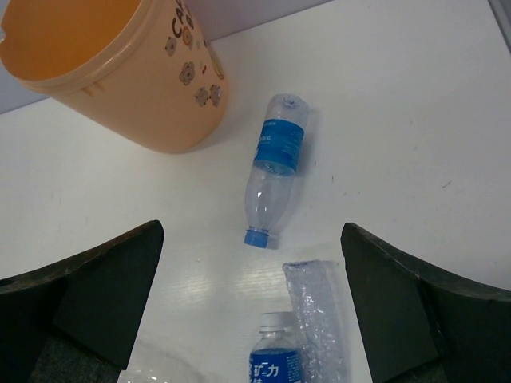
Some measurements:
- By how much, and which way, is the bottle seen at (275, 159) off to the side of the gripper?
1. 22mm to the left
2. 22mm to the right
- 2.
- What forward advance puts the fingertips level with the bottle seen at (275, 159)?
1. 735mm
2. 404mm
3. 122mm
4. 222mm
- 4.
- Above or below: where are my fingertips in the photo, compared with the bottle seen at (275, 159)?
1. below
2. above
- 1.
